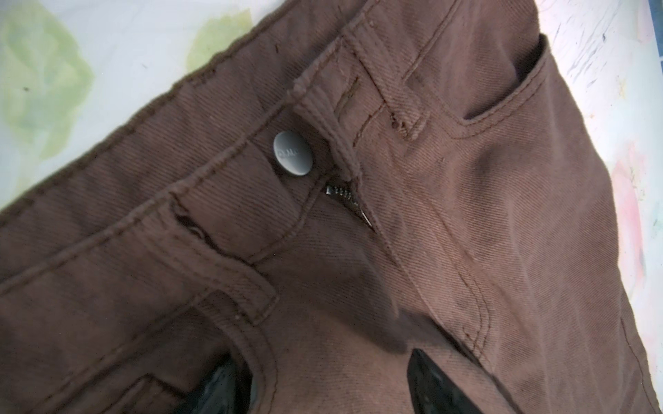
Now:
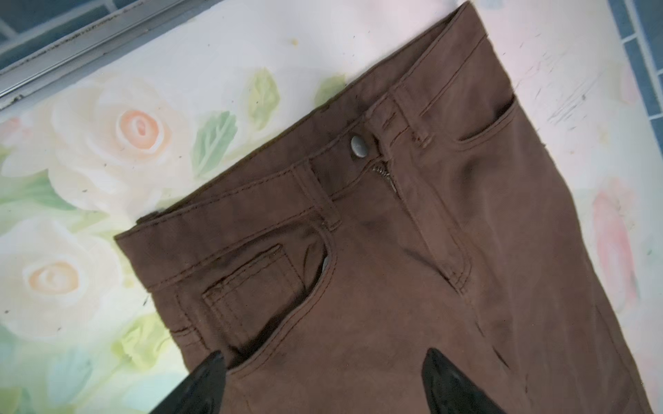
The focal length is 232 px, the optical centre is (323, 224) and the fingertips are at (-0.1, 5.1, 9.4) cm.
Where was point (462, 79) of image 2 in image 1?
[468, 7]
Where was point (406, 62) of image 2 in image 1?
out of view
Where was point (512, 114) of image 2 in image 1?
[545, 68]
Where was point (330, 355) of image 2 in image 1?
out of view
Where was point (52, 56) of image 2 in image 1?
out of view
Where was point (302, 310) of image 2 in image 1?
out of view
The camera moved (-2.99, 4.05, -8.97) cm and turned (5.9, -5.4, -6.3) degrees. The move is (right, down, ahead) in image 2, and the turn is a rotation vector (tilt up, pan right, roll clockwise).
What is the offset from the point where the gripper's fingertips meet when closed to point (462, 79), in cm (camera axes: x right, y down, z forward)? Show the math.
In image 1: (468, 7)
Lens distortion: small
With the camera's turn undone = (468, 7) rotated by (-5.9, 5.4, 6.3) degrees = (508, 53)
Disparity in x = 508 - 462 = 46 px
Pixels from centre = 508 - 323 = 185 px
Depth = (focal length × move right - pixels from centre × move ahead) / disparity = (232 × (-2.99) - 185 × (-8.97)) / 46 = (-693.68 - (-1659.45)) / 46 = 965.77 / 46 = 21.0 cm
Right of the camera ≈ 12.6 cm
Down from the camera ≈ -12.3 cm
From the fingertips = (right, down, depth) - fingertips = (12.6, -12.3, 21.0) - (-0.1, 5.1, 9.4) = (12.7, -17.4, 11.6) cm
Is that point where the fingertips would close? no
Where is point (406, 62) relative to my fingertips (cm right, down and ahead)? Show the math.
In image 1: out of view, so can't triangulate
Depth ≈ 20.5 cm
Right of the camera ≈ 7.4 cm
Down from the camera ≈ -13.4 cm
From the fingertips = (right, down, depth) - fingertips = (7.4, -13.4, 20.5) - (-0.1, 5.1, 9.4) = (7.5, -18.5, 11.1) cm
Is that point where the fingertips would close? no
